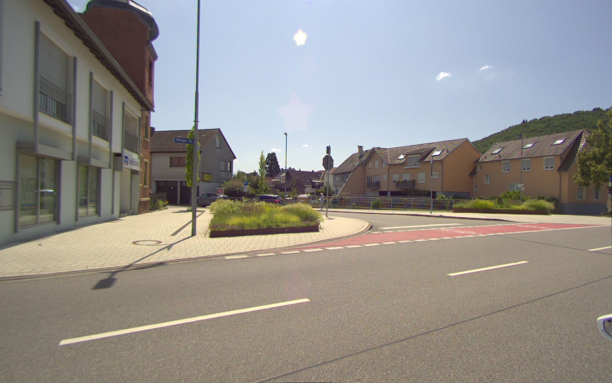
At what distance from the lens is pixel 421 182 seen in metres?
48.8

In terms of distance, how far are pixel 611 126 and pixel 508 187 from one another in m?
12.2

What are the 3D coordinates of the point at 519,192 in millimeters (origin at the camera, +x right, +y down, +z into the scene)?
(27260, -154, 40506)

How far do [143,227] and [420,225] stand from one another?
460 inches

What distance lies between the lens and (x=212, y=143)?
41283 millimetres

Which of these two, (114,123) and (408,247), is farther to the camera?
(114,123)

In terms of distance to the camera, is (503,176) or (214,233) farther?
(503,176)

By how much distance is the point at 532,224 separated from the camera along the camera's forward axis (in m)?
16.0

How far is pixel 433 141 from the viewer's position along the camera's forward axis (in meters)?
50.4

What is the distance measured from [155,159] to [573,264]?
42.9 meters

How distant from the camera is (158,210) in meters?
21.2

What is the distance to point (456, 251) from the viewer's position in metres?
8.21

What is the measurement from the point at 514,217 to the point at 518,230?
7825mm

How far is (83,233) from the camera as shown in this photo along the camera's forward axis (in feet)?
30.4

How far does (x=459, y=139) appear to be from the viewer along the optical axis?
46.8 m

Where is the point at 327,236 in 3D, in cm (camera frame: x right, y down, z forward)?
(65, 136, 1039)

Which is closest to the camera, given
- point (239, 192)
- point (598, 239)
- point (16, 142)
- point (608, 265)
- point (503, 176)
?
point (608, 265)

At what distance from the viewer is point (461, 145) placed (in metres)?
47.1

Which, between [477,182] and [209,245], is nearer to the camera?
[209,245]

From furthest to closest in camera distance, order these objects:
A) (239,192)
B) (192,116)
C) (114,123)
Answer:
(239,192), (114,123), (192,116)

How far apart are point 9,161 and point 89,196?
5.78 metres

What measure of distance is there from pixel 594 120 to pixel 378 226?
32835 mm

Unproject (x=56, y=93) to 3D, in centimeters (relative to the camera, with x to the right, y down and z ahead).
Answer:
(-754, -287, 940)
